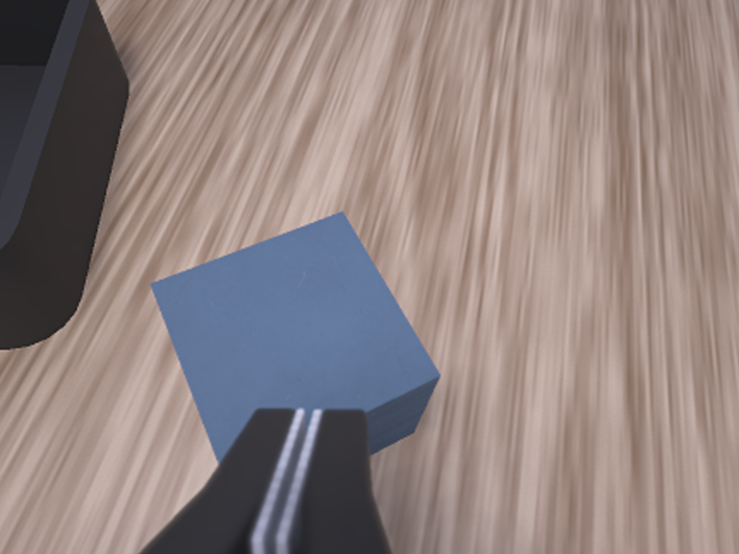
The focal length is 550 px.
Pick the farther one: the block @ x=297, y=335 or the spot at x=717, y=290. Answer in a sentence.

In this photo, of the block @ x=297, y=335 and the spot at x=717, y=290, the more distant one is the spot at x=717, y=290.

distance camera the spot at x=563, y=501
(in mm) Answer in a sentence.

Relative to the camera, the spot at x=563, y=501 sits at a depth of 170 mm.

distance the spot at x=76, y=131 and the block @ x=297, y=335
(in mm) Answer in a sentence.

The block @ x=297, y=335 lies at a distance from the spot at x=76, y=131 of about 122 mm.

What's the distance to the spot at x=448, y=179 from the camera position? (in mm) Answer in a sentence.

The spot at x=448, y=179 has a depth from the camera of 233 mm.

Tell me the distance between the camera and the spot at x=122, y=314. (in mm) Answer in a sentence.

The spot at x=122, y=314 has a depth from the camera of 195 mm.

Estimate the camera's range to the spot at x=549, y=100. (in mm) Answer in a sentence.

The depth of the spot at x=549, y=100 is 261 mm.

